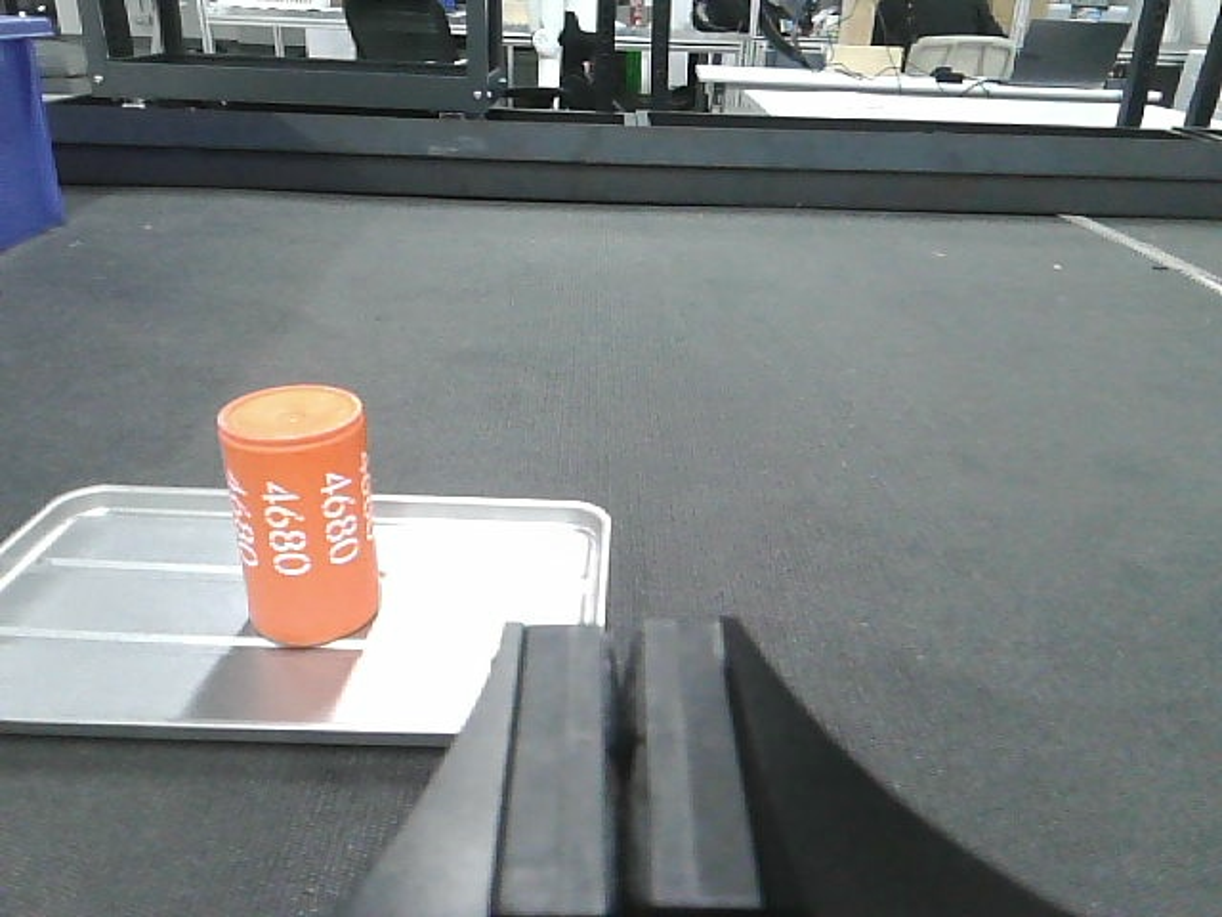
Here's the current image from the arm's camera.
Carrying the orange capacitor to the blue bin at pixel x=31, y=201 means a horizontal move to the left in the frame.
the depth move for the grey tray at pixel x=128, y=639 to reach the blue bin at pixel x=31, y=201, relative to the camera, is farther
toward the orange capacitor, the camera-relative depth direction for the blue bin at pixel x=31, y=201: closer
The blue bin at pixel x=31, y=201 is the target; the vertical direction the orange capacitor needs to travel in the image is up.
